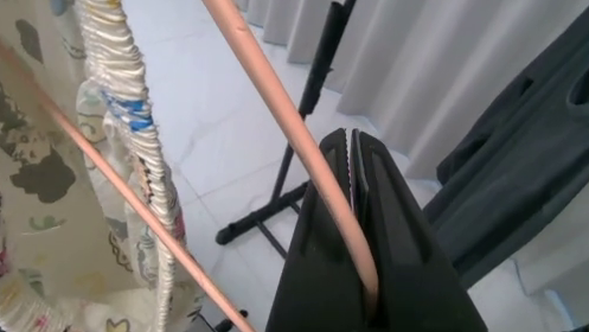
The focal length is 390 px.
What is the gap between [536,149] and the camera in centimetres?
49.0

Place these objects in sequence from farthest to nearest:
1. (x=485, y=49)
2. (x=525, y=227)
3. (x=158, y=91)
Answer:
(x=158, y=91) → (x=485, y=49) → (x=525, y=227)

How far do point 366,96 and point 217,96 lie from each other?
63.1 centimetres

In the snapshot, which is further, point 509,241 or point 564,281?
point 564,281

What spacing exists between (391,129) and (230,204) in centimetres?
73.8

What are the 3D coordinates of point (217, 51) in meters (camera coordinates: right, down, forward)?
(-0.353, -0.528, 1.765)

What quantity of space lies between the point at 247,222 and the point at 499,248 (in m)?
0.859

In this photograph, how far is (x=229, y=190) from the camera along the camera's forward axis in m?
1.318

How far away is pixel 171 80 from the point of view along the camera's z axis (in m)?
1.580

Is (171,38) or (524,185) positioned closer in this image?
(524,185)

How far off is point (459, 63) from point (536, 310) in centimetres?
90.6

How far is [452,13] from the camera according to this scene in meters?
1.197

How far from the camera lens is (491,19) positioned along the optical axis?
1125 millimetres

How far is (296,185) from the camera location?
1392 mm

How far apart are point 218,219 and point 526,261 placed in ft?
3.577

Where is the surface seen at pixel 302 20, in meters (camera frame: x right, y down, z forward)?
(0.038, -0.645, 1.673)

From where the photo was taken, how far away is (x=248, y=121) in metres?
1.536

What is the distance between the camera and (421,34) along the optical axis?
1.339 m

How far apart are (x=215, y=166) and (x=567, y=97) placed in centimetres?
110.2

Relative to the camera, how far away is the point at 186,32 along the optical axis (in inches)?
70.84

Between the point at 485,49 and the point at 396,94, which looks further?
the point at 396,94

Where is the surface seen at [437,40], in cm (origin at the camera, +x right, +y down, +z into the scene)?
(49.3, -43.0, 126.7)

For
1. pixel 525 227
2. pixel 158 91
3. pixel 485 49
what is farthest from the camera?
pixel 158 91
